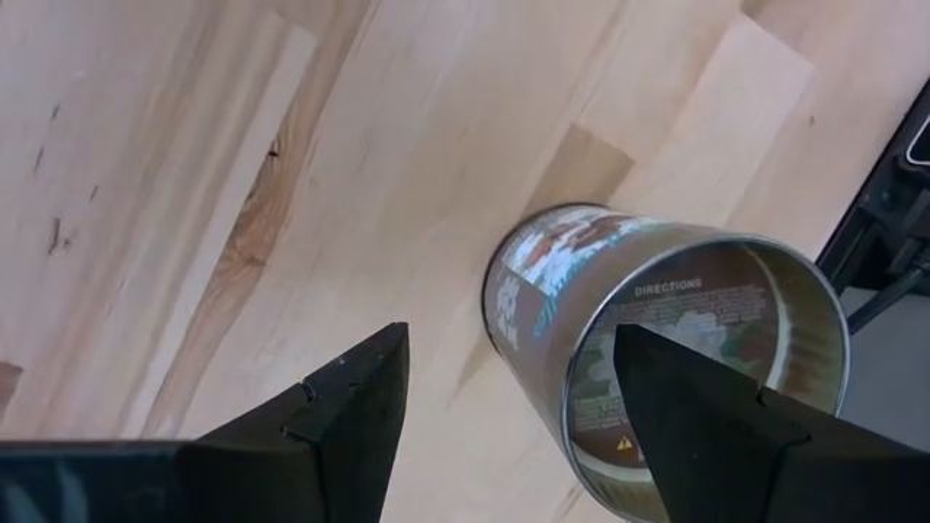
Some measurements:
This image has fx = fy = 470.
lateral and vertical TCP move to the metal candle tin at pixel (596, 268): 2.1 cm to the right, 1.5 cm up
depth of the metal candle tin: 11.6 cm
